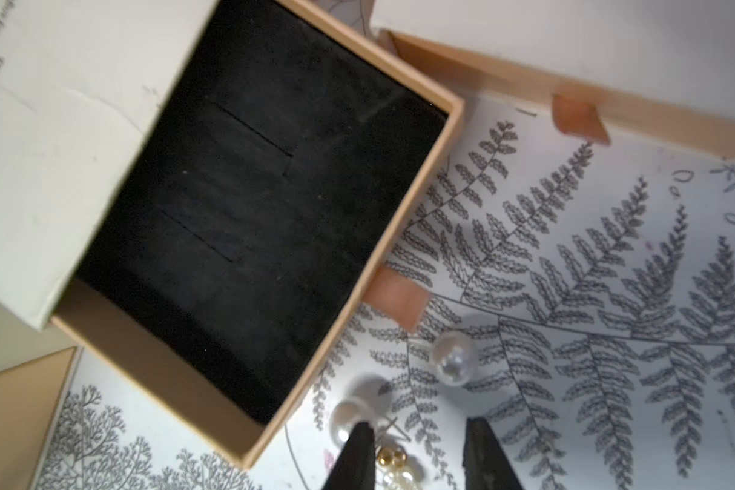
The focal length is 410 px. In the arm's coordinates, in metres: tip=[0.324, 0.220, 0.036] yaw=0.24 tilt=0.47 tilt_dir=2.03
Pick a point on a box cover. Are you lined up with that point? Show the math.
Box cover: pixel (37, 65)
Spot straight below the gripper: (426, 398)
Gap right in the image ≈ -0.084 m
Gap up in the image ≈ 0.080 m
Image right, in the arm's axes = (cos(yaw), sin(yaw)) = (cos(0.24), sin(0.24)) = (0.971, 0.238)
Image up, in the arm's axes = (-sin(yaw), cos(yaw)) = (-0.238, 0.971)
Move = gap right · image right + gap up · image up = -0.084 · (0.971, 0.238) + 0.080 · (-0.238, 0.971) = (-0.101, 0.058) m
Goal = tip + move = (0.324, 0.220) + (-0.101, 0.058) = (0.223, 0.278) m
Length of the move = √((-0.101)² + 0.058²) = 0.116 m
Lined up (within 0.02 m)? 0.116 ≥ 0.02, so no
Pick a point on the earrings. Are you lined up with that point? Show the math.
Earrings: pixel (401, 484)
Spot straight below the gripper: (426, 398)
Gap right in the image ≈ -0.008 m
Gap up in the image ≈ -0.024 m
Image right, in the arm's axes = (cos(yaw), sin(yaw)) = (cos(0.24), sin(0.24)) = (0.971, 0.238)
Image up, in the arm's axes = (-sin(yaw), cos(yaw)) = (-0.238, 0.971)
Move = gap right · image right + gap up · image up = -0.008 · (0.971, 0.238) + (-0.024) · (-0.238, 0.971) = (-0.002, -0.025) m
Goal = tip + move = (0.324, 0.220) + (-0.002, -0.025) = (0.322, 0.195) m
Length of the move = √((-0.002)² + (-0.025)²) = 0.025 m
Lined up (within 0.02 m)? 0.025 ≥ 0.02, so no
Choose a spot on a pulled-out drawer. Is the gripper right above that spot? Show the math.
Pulled-out drawer: pixel (261, 196)
Spot straight below the gripper: (426, 398)
Gap right in the image ≈ -0.039 m
Gap up in the image ≈ 0.054 m
Image right, in the arm's axes = (cos(yaw), sin(yaw)) = (cos(0.24), sin(0.24)) = (0.971, 0.238)
Image up, in the arm's axes = (-sin(yaw), cos(yaw)) = (-0.238, 0.971)
Move = gap right · image right + gap up · image up = -0.039 · (0.971, 0.238) + 0.054 · (-0.238, 0.971) = (-0.051, 0.043) m
Goal = tip + move = (0.324, 0.220) + (-0.051, 0.043) = (0.273, 0.263) m
Length of the move = √((-0.051)² + 0.043²) = 0.067 m
Lined up (within 0.02 m)? 0.067 ≥ 0.02, so no
